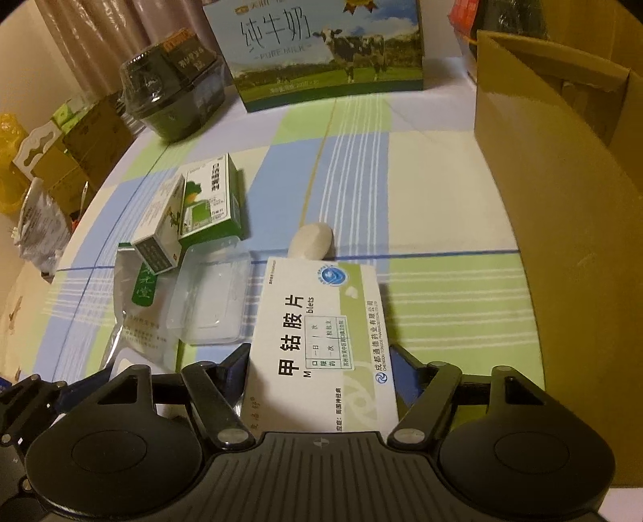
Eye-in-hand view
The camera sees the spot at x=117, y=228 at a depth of 35.0 cm.
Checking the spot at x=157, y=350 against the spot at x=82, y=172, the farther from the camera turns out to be the spot at x=82, y=172.
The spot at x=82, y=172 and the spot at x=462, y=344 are 123.4 cm apart.
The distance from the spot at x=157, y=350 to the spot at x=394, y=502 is 21.6 cm.
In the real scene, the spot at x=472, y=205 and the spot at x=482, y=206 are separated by 0.9 cm, point to point.
